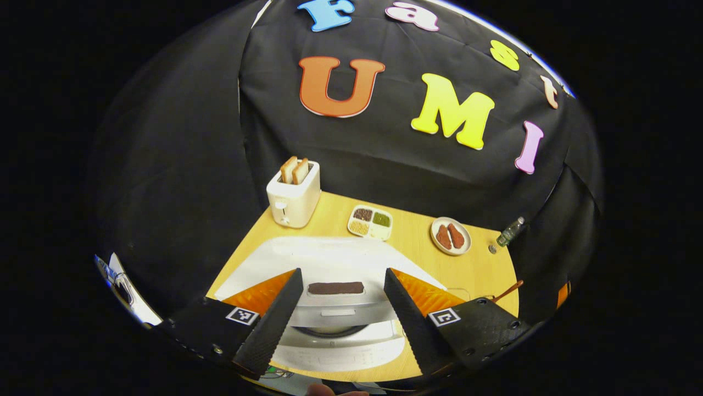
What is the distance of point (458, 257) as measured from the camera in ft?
1.696

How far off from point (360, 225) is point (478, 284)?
1.638 ft

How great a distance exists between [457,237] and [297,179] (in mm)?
624

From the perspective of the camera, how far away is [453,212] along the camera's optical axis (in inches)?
29.89

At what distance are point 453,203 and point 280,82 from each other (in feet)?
3.126

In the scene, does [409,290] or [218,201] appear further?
[218,201]

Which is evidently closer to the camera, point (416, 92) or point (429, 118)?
point (416, 92)

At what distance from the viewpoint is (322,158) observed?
68.4cm

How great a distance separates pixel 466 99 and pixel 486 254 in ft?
2.320

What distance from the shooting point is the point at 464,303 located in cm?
6.9

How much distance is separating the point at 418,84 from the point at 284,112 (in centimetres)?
52.0

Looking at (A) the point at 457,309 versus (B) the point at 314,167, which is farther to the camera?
(B) the point at 314,167

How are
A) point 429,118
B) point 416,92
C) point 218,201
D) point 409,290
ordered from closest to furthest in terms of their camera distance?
point 409,290 < point 416,92 < point 429,118 < point 218,201

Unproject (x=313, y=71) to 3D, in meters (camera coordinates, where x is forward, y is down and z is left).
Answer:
(0.465, -0.535, 0.137)

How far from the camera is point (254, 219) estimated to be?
866mm

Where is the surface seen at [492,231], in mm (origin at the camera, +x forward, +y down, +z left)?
(650, 177, -712)

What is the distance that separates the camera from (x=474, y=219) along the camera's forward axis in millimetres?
746

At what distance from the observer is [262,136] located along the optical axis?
0.648m

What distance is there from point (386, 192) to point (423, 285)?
2.161ft

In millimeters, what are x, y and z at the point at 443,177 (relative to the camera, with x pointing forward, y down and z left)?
(671, -107, -398)

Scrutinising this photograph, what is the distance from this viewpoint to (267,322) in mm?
64

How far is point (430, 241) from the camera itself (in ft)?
1.885

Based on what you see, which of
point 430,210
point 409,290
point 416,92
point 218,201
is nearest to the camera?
point 409,290
